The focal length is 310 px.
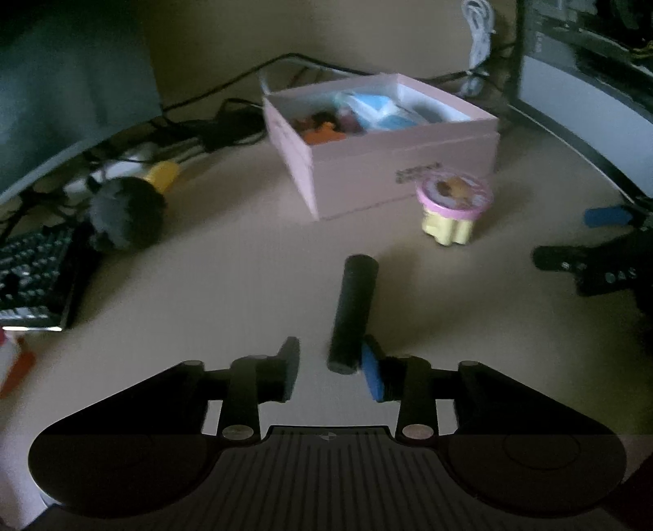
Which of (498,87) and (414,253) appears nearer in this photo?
(414,253)

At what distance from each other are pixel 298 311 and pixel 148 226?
6.51 inches

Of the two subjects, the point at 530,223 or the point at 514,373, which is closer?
the point at 514,373

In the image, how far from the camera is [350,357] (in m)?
0.161

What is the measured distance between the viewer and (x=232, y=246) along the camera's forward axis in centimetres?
25.0

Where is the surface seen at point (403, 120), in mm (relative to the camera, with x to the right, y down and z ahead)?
(72, -146, 265)

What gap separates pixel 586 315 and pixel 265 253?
0.855 feet

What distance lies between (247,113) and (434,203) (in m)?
0.324

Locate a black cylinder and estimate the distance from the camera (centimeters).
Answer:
(353, 313), 17.5 centimeters

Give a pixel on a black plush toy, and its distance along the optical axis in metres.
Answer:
[125, 217], 0.224 metres

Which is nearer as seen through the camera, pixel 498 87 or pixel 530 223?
pixel 530 223

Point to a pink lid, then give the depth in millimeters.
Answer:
[453,206], 192 millimeters

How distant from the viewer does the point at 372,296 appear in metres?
0.187

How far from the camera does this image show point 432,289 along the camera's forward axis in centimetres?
20.2

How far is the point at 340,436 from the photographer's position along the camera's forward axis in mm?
60

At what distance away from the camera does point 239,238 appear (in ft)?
0.841

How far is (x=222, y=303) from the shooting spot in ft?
0.693

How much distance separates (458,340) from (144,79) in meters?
0.396

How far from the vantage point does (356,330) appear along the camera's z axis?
17.0cm

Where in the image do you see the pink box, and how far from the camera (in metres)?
(402, 163), 0.242 metres

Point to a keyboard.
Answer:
[31, 282]

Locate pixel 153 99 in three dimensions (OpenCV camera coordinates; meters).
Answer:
(-0.200, -0.197, 0.269)
